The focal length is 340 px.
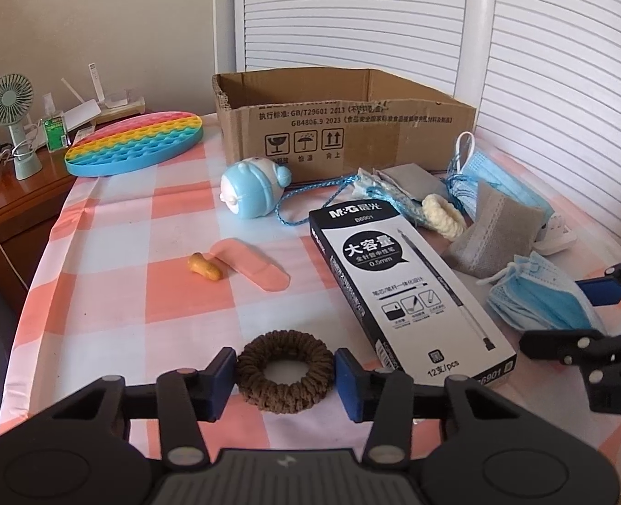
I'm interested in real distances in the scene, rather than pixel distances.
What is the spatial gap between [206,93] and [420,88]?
0.821 meters

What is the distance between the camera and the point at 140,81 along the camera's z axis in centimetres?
81.0

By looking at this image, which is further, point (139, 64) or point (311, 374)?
point (139, 64)

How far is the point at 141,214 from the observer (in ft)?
0.876

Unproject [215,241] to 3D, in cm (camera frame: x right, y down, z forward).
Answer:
(-6.9, -0.8, 24.3)

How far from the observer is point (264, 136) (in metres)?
0.264

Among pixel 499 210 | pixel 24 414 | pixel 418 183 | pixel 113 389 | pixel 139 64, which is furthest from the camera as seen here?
pixel 139 64

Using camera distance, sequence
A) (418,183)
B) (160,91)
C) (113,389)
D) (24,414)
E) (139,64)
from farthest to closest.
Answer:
(160,91) > (139,64) > (418,183) > (24,414) > (113,389)

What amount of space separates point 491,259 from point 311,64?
0.738 meters

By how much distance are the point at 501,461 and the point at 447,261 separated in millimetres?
192

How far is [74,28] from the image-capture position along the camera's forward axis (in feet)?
1.917

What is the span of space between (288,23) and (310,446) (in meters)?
0.924

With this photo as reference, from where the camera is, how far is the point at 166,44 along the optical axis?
31.72 inches

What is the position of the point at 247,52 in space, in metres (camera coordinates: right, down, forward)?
(-0.182, -0.625, 0.917)

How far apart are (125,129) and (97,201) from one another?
0.196 meters

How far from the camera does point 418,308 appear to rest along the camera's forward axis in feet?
0.559

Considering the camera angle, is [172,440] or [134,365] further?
[134,365]

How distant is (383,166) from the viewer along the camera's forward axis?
0.319 meters

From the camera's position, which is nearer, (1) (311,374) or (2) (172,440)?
(2) (172,440)

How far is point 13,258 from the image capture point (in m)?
0.431

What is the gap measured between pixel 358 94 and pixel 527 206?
0.379 metres

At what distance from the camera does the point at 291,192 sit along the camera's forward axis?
0.976 feet

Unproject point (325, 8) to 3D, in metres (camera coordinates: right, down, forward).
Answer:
(0.047, -0.570, 0.650)
